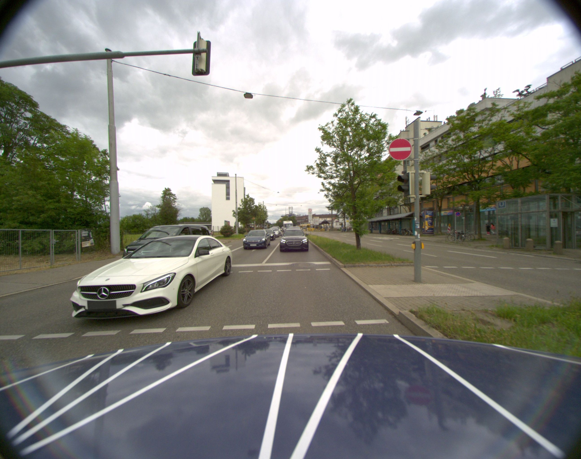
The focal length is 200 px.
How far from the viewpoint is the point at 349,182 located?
11624mm

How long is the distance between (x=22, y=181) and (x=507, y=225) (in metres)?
30.0

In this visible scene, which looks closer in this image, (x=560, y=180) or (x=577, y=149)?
(x=560, y=180)

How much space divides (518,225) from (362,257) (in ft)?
44.4

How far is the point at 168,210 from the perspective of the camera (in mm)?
61431

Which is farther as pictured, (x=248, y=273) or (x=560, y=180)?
(x=560, y=180)

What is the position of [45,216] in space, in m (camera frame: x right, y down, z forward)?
(-12.08, -0.73, 10.00)

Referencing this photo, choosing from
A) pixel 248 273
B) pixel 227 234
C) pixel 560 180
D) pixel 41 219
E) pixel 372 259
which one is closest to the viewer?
pixel 248 273

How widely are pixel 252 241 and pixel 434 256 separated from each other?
11.4 m

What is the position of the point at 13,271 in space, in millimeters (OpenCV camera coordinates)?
(-11194, 1598, 8215)

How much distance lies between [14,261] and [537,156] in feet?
103

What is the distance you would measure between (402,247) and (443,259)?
6858mm

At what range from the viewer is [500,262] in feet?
32.3

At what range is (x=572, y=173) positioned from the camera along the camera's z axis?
1284cm

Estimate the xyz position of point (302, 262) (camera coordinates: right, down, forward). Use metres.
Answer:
(0.51, 1.44, 9.60)

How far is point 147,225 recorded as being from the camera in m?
54.4

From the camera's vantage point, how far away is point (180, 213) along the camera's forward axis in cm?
6420

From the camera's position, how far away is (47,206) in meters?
10.2

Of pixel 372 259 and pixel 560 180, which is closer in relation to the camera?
pixel 372 259

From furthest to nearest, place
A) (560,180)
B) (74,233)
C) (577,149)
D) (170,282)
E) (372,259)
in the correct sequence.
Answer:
(577,149), (560,180), (74,233), (372,259), (170,282)

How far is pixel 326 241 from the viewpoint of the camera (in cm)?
1760

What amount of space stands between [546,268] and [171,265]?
1363 cm

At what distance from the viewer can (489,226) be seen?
28.0 m
